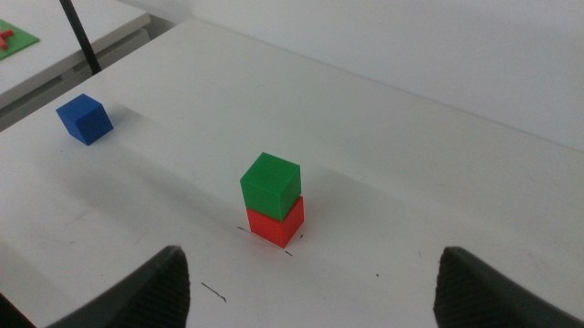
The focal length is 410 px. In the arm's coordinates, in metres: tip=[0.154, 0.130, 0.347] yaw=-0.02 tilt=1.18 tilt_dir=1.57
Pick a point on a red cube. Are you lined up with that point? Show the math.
Red cube: pixel (275, 230)
Where the gripper would land, going straight down: below the image
Error right in the image ≈ -0.042 m
Error up in the image ≈ 0.244 m
Image right, in the arm's axes = (cos(yaw), sin(yaw)) = (cos(-0.02), sin(-0.02)) = (1.000, -0.020)
Image up, in the arm's axes = (-sin(yaw), cos(yaw)) = (0.020, 1.000)
Move = error right × image right + error up × image up = -0.042 × (1.000, -0.020) + 0.244 × (0.020, 1.000) = (-0.037, 0.245) m
Target = tip + move = (0.154, 0.130) + (-0.037, 0.245) = (0.117, 0.375) m
Length of the move = √((-0.037)² + 0.245²) = 0.248 m
Lined up (within 0.02 m)? 0.248 ≥ 0.02, so no
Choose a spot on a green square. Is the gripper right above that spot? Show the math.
Green square: pixel (270, 180)
Where the gripper would land, going straight down: below the image
Error right in the image ≈ -0.042 m
Error up in the image ≈ 0.256 m
Image right, in the arm's axes = (cos(yaw), sin(yaw)) = (cos(-0.02), sin(-0.02)) = (1.000, -0.020)
Image up, in the arm's axes = (-sin(yaw), cos(yaw)) = (0.020, 1.000)
Move = error right × image right + error up × image up = -0.042 × (1.000, -0.020) + 0.256 × (0.020, 1.000) = (-0.037, 0.257) m
Target = tip + move = (0.154, 0.130) + (-0.037, 0.257) = (0.117, 0.387) m
Length of the move = √((-0.037)² + 0.257²) = 0.260 m
Lined up (within 0.02 m)? 0.260 ≥ 0.02, so no
